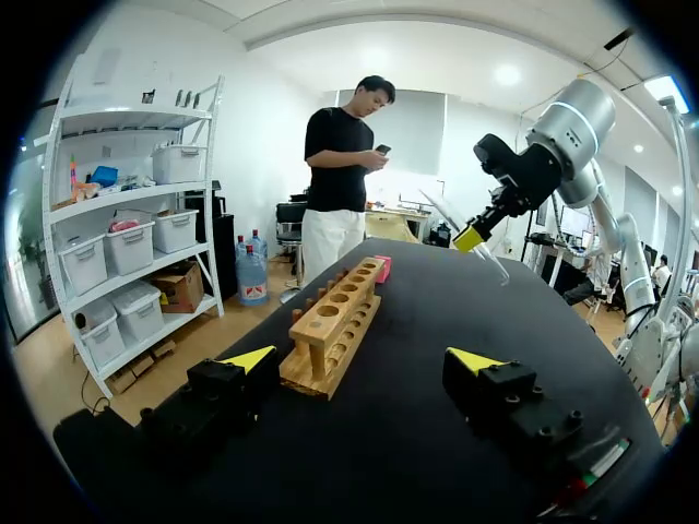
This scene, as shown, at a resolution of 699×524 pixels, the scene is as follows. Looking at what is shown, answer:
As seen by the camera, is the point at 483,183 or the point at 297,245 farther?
the point at 483,183

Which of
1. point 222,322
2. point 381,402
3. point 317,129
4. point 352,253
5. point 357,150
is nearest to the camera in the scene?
point 381,402

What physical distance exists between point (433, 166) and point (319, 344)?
2806 millimetres

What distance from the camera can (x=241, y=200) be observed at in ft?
6.909

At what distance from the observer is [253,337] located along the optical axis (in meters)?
0.287

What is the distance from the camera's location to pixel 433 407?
204 millimetres

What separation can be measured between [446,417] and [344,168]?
1.089m

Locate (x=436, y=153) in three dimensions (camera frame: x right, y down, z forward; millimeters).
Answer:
(922, -1377, 2446)

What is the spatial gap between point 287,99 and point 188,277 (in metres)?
2.394

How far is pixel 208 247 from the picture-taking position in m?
1.321

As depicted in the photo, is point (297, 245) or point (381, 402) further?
point (297, 245)

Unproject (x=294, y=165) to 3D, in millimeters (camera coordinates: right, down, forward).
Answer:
(-876, -1348, 2763)

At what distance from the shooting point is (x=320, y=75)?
2152 mm

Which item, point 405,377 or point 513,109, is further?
point 513,109

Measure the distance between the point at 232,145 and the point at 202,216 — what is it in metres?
0.867

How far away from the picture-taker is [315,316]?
0.708ft

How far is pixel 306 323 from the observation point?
202 millimetres

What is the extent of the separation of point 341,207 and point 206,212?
92.5 cm

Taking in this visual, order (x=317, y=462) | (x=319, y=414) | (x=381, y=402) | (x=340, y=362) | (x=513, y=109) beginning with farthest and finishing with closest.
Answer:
1. (x=513, y=109)
2. (x=340, y=362)
3. (x=381, y=402)
4. (x=319, y=414)
5. (x=317, y=462)

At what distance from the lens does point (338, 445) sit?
15.7 cm

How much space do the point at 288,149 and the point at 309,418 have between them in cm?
301.6

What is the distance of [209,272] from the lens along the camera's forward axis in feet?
4.849

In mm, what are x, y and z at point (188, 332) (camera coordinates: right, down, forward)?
(-1220, 466, 1252)
